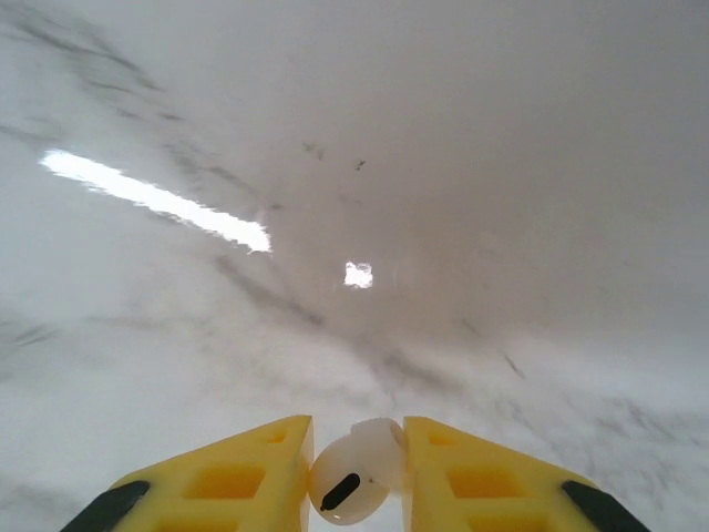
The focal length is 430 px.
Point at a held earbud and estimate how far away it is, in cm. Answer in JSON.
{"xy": [351, 488], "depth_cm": 8.2}
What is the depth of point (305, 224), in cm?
9.3
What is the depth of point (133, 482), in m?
0.063
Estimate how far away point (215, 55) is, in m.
0.077
